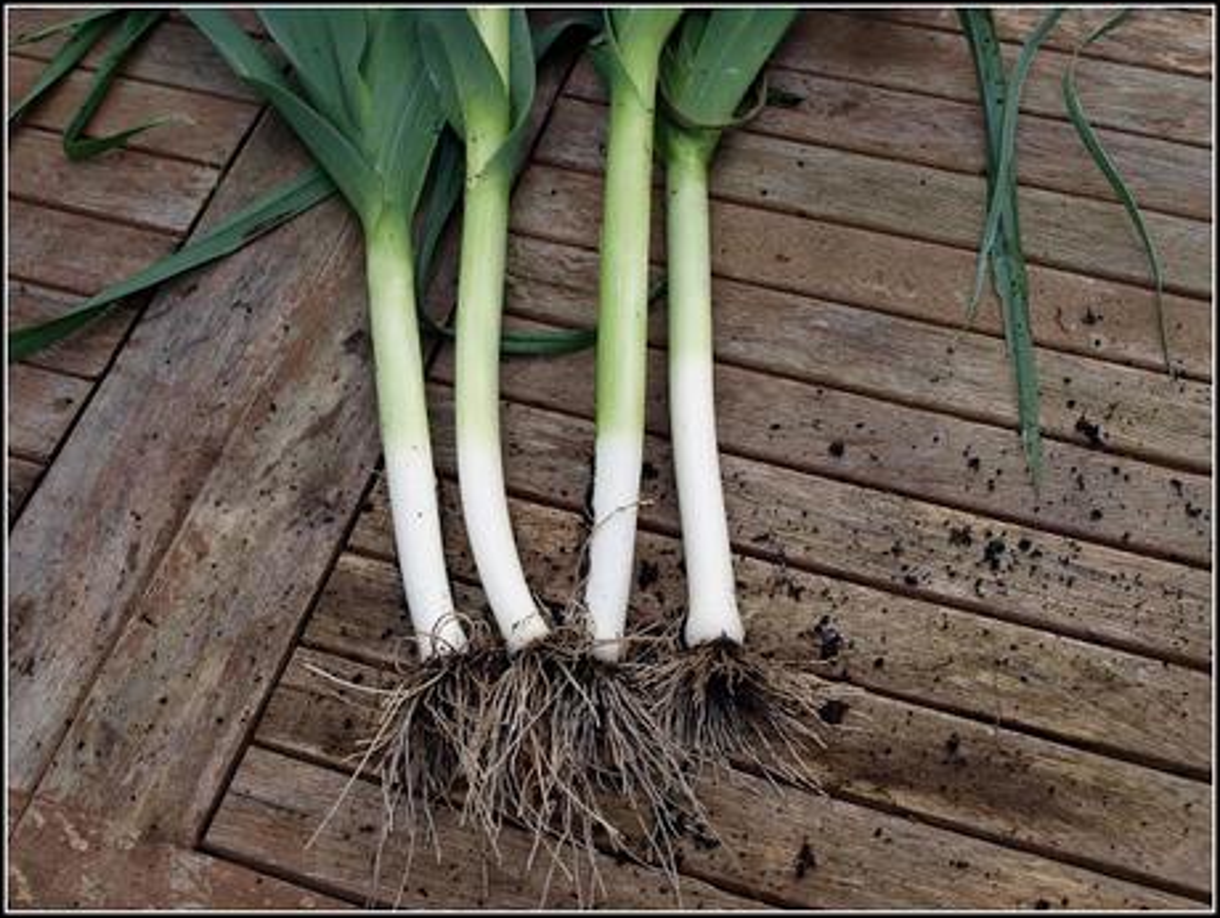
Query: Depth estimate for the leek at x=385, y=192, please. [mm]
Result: 1244 mm, roughly.
